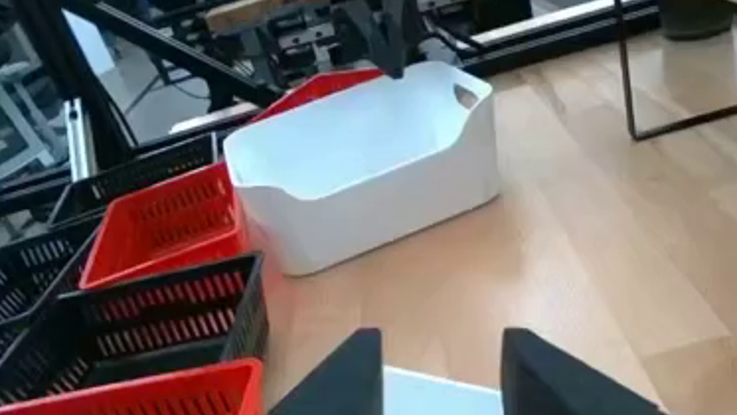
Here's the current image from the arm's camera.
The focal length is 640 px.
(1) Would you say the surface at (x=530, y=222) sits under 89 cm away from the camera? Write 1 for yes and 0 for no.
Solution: 1
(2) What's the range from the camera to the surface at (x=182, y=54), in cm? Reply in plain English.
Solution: The distance between the lens and the surface at (x=182, y=54) is 79.9 cm.
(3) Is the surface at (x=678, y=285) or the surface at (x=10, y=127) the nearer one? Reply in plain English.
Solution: Of the surface at (x=678, y=285) and the surface at (x=10, y=127), nearest the camera position is the surface at (x=678, y=285).
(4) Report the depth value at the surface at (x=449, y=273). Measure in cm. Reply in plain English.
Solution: In camera coordinates, the surface at (x=449, y=273) has a depth of 42.1 cm.
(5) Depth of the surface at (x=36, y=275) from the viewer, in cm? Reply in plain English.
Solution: The surface at (x=36, y=275) is at a depth of 56.1 cm.
